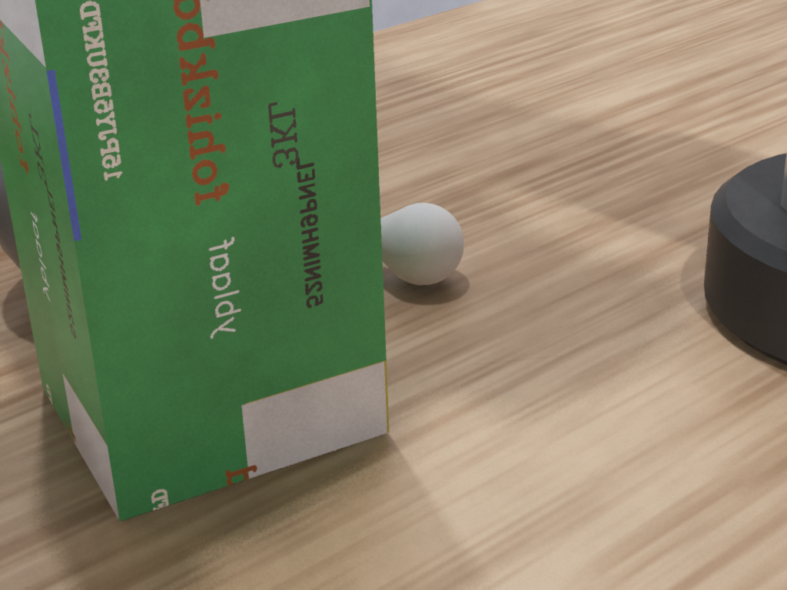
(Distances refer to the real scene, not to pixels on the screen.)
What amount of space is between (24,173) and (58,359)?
52mm

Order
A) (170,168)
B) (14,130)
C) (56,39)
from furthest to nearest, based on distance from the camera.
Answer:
(14,130) > (170,168) > (56,39)

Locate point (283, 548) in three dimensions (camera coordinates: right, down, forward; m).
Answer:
(-0.026, 0.061, 0.325)

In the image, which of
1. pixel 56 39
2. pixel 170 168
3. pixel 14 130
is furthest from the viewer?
pixel 14 130

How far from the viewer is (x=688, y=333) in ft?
1.331

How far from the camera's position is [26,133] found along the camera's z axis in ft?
1.031

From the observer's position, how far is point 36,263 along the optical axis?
0.346 metres

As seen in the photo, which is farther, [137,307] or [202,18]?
[137,307]

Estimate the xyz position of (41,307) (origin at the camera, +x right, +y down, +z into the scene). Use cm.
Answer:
(-9.2, 0.3, 35.7)

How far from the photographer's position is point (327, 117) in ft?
1.032

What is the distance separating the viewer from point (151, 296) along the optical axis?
1.024 feet

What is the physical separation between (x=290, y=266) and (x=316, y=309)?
0.015 metres

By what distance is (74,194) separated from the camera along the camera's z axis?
0.961ft

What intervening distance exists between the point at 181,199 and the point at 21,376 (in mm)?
118

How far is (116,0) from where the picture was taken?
279 mm

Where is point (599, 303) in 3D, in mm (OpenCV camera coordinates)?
(64, 3, 424)

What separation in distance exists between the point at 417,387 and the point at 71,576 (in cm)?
11.3

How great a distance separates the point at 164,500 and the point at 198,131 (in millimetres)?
96

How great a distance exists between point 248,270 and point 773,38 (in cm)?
39.8

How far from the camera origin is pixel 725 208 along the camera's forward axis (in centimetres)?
40.1

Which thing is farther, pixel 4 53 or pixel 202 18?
pixel 4 53

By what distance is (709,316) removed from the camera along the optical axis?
0.414m

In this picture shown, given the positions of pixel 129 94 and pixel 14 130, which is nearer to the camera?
pixel 129 94
